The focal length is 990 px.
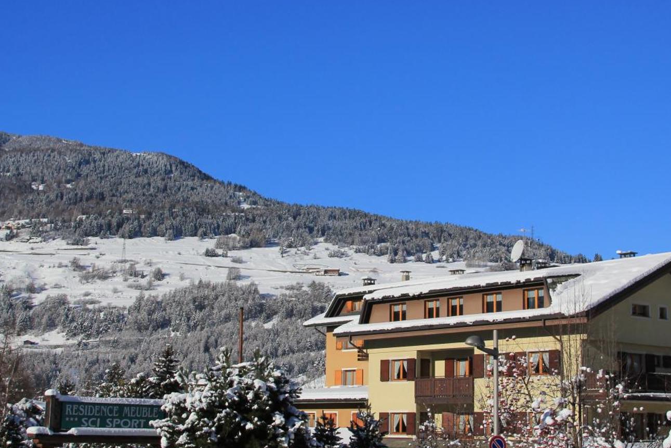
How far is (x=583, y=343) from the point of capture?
3842 cm

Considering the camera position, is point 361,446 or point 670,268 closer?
point 361,446

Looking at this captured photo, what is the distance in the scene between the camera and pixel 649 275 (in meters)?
42.3

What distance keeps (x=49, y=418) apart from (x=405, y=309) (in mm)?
27730

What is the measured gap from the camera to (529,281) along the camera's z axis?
142ft

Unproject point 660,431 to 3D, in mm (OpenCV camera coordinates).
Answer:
(11780, 7505, 35505)

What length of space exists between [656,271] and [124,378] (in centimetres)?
2765

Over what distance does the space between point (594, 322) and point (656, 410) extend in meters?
5.11

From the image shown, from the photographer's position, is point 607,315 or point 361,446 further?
point 607,315

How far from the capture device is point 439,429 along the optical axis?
44645 mm

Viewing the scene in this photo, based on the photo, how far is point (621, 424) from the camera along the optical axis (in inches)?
1518

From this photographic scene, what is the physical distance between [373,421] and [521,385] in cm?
1697

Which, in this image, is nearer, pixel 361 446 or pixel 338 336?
pixel 361 446

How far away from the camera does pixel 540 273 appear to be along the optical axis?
43859 millimetres

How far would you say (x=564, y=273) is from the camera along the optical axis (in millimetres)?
43325

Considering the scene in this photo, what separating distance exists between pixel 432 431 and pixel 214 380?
23557 millimetres

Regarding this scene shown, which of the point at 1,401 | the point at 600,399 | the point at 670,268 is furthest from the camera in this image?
the point at 1,401

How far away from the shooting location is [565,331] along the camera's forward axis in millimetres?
39680

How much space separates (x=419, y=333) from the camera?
46.3 metres

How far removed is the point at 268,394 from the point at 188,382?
1.96 m

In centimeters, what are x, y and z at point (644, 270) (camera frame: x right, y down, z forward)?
(1339, 201, 4233)

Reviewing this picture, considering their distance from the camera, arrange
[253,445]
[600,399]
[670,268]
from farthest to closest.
[670,268], [600,399], [253,445]

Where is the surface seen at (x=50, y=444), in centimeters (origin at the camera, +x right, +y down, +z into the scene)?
(-628, 484, 2207)
